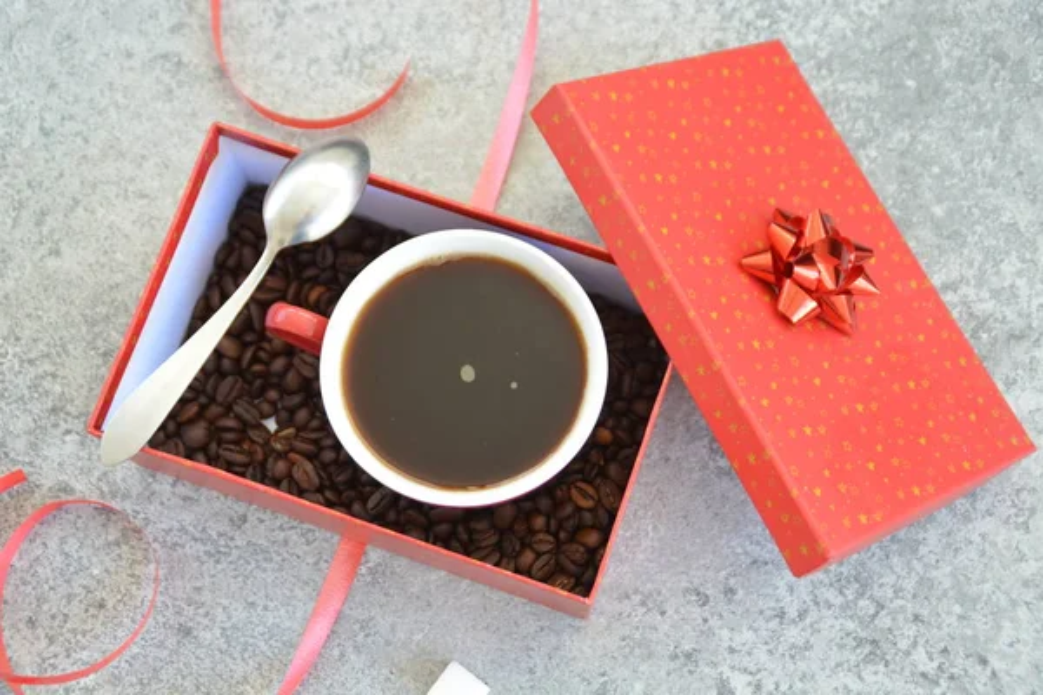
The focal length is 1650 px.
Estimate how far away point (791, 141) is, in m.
0.56
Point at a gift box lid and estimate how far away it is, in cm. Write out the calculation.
Pixel: (730, 324)
Edge pixels: (631, 73), (929, 511)
Size in pixels = sqrt((929 - 631)^2 + (511 - 73)^2) = 530 px
True size ≈ 17.4 cm
Depth = focal length * true size / size in pixels = 1650 * 17.4 / 530 = 54.2 cm
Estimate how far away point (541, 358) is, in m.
0.55
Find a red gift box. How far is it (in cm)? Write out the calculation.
Pixel: (385, 207)
Edge pixels: (166, 238), (619, 515)
Size in pixels = sqrt((619 - 166)^2 + (515 - 238)^2) = 531 px
True size ≈ 18.1 cm
Depth = focal length * true size / size in pixels = 1650 * 18.1 / 531 = 56.2 cm
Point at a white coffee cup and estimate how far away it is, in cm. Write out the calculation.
Pixel: (402, 264)
Edge pixels: (266, 327), (607, 383)
Size in pixels = sqrt((607 - 266)^2 + (383 - 327)^2) = 346 px
True size ≈ 11.4 cm
Depth = focal length * true size / size in pixels = 1650 * 11.4 / 346 = 54.4 cm
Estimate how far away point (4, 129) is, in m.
0.62
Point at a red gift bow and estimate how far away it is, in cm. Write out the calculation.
Pixel: (812, 270)
Edge pixels: (769, 230), (854, 306)
Size in pixels = sqrt((854 - 769)^2 + (306 - 230)^2) = 114 px
True size ≈ 3.7 cm
Depth = focal length * true size / size in pixels = 1650 * 3.7 / 114 = 53.6 cm
